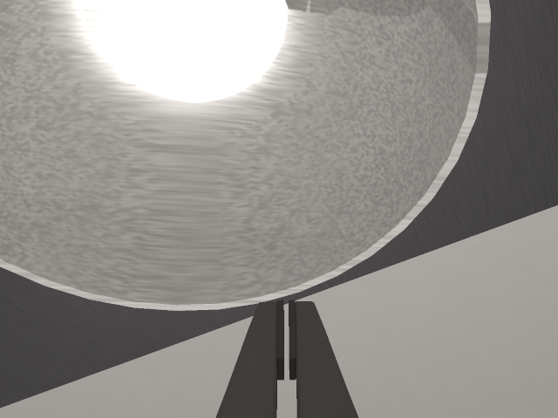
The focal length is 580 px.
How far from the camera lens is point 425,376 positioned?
1621 millimetres

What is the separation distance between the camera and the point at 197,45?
0.635ft

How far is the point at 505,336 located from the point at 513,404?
358 mm

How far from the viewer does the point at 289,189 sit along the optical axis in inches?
8.10

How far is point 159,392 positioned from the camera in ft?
5.33

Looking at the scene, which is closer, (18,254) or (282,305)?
(282,305)

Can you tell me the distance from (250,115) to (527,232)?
3.959ft

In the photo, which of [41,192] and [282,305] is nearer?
[282,305]

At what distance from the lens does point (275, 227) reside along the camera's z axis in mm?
204

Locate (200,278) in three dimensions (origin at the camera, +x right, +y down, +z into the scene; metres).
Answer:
(-0.027, 0.024, 0.200)

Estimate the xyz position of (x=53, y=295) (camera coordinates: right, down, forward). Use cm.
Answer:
(-10.5, 4.1, 27.6)

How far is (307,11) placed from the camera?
0.608 ft

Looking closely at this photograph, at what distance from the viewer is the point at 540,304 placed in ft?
4.70

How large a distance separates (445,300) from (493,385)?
0.44 metres

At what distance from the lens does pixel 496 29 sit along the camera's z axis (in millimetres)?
195

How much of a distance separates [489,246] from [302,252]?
3.939 ft
